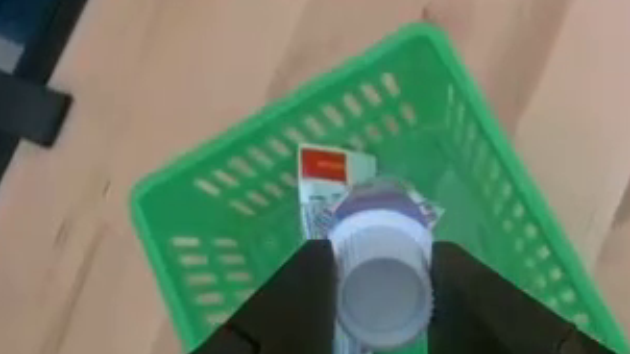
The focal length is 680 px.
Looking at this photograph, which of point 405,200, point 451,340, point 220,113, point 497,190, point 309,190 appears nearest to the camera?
point 451,340

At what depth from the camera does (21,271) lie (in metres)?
0.294

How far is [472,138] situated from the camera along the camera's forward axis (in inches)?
8.09

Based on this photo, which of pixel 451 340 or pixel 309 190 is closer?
pixel 451 340

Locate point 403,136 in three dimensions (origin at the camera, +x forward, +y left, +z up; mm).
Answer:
(245, -32, 15)

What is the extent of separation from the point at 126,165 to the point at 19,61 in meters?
0.080

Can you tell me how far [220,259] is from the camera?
0.242 m

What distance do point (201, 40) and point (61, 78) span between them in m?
0.070

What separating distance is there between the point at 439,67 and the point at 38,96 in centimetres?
18.5

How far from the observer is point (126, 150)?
288 mm

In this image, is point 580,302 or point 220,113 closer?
point 580,302

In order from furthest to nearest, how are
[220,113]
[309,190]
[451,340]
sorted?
1. [220,113]
2. [309,190]
3. [451,340]

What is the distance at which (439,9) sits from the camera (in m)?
0.258

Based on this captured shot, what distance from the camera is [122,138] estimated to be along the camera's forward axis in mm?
290

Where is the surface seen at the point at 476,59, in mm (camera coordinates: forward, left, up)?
(251, -61, 44)

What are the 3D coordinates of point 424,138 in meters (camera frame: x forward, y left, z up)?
(0.244, -0.040, 0.014)

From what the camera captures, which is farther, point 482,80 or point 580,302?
point 482,80

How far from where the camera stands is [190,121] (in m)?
0.282

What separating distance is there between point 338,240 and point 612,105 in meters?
0.164

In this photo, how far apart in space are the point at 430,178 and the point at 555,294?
0.067m

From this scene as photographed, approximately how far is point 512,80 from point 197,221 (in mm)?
125

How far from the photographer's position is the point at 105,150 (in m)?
0.291

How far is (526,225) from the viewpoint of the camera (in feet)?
0.632
